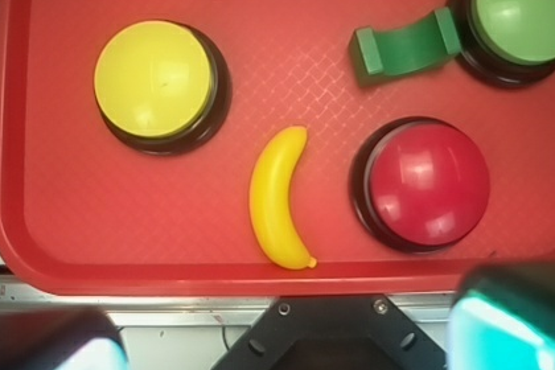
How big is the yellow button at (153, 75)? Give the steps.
True span ≈ 6.9 cm
Opposite edges: (153, 21), (153, 138)
Apparent span = 138 − 21 = 117 px
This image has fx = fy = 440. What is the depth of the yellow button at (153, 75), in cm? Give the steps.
Depth = focal length × true span / apparent span = 440 × 6.9 / 117 = 25.9 cm
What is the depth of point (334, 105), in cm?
28.6
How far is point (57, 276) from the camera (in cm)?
26.7
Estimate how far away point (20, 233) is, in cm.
27.3
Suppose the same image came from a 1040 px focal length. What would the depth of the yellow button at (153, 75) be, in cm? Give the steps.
Depth = focal length × true span / apparent span = 1040 × 6.9 / 117 = 61.3 cm
